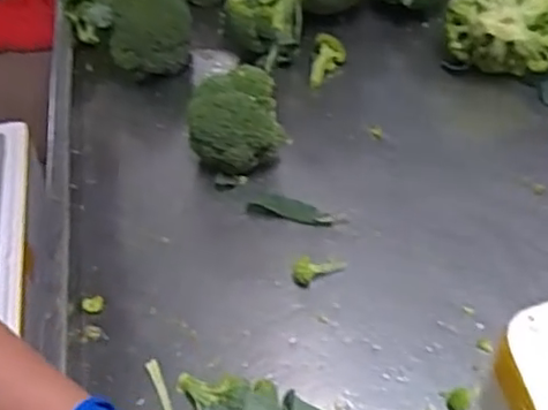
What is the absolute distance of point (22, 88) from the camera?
6.925 ft

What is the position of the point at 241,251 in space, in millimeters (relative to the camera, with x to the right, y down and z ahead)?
(-32, 46, 696)

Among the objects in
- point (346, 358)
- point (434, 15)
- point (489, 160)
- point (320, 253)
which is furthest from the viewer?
point (434, 15)

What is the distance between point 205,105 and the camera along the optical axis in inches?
28.35

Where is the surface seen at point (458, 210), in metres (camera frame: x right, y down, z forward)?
(0.196, 0.006, 0.748)

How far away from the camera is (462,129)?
0.82m

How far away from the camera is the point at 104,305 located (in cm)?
66.5

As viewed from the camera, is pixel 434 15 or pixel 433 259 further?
pixel 434 15

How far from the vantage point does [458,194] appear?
76.2cm

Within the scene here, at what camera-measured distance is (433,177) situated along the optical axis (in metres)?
0.78

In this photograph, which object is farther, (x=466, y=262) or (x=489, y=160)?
(x=489, y=160)

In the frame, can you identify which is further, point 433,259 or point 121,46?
point 121,46

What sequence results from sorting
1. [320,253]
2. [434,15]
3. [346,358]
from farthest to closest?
[434,15] > [320,253] > [346,358]

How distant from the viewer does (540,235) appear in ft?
2.34

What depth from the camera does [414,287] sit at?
0.68 metres

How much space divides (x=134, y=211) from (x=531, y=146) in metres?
0.45

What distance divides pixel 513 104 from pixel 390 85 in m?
0.15

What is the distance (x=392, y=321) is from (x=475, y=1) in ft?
1.38

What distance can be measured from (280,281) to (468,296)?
7.04 inches

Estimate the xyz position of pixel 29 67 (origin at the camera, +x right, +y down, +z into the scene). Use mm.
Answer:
(-717, -404, 2076)

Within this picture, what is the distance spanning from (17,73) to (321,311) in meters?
1.73

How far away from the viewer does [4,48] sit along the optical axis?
208.7cm

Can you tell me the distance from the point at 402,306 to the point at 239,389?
0.603 ft
